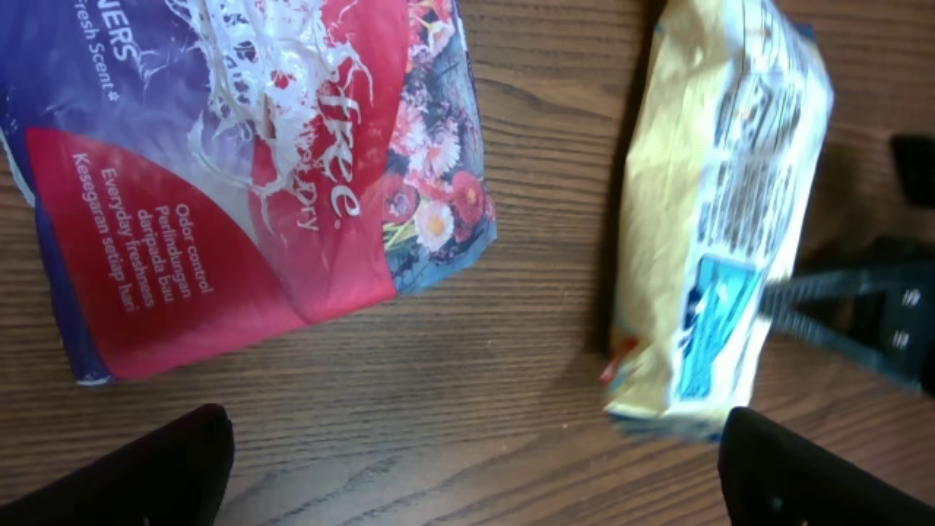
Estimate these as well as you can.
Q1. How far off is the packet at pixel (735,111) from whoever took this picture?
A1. 20.7 centimeters

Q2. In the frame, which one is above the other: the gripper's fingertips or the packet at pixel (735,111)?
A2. The packet at pixel (735,111)

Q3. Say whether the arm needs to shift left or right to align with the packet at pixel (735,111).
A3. Right

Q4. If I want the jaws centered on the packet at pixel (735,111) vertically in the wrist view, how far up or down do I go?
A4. Up: 4.1 centimeters

